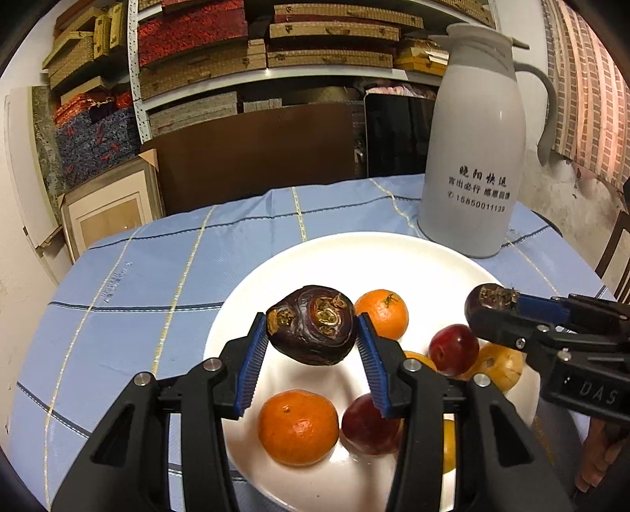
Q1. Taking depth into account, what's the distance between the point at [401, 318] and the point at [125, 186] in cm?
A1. 109.9 cm.

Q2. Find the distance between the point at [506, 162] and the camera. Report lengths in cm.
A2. 18.9 cm.

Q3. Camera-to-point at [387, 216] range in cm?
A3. 35.1 cm.

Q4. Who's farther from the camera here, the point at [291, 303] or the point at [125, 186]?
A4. The point at [125, 186].

